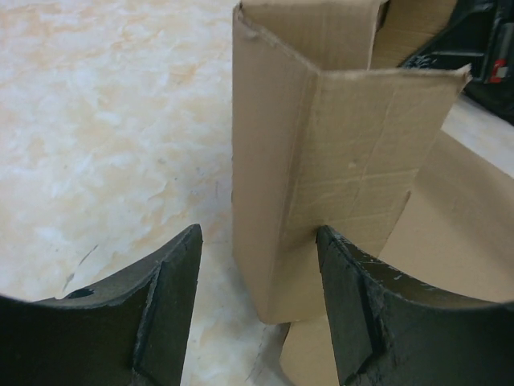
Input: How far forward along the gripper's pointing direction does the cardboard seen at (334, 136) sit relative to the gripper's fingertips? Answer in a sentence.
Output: Ignoring sideways offset, the cardboard seen at (334, 136) is ahead of the fingertips along the tool axis by 0.011 m.
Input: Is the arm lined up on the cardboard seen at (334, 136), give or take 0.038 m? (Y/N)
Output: N
